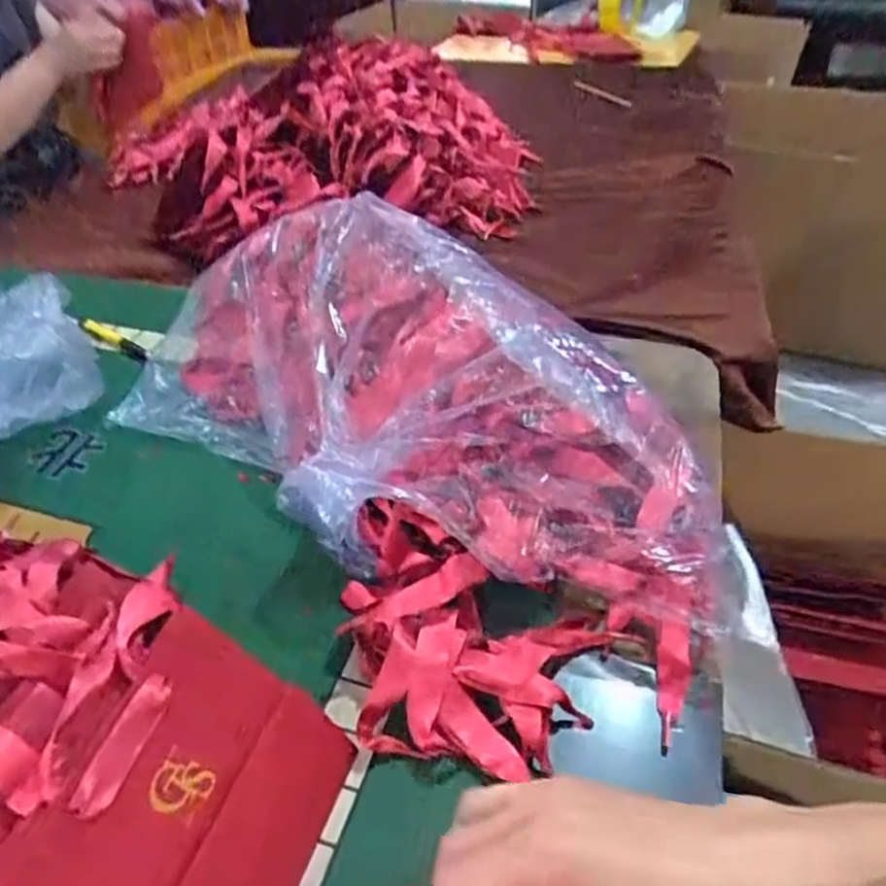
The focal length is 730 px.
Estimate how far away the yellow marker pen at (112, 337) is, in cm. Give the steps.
Edges: (77, 320), (147, 356)
Real size parallel to the image plane ≈ 8.0 cm
Size in pixels = √((147 - 77)² + (356 - 320)²) = 79 px
Depth = focal length × real size / size in pixels = 730 × 8.0 / 79 = 73.9 cm
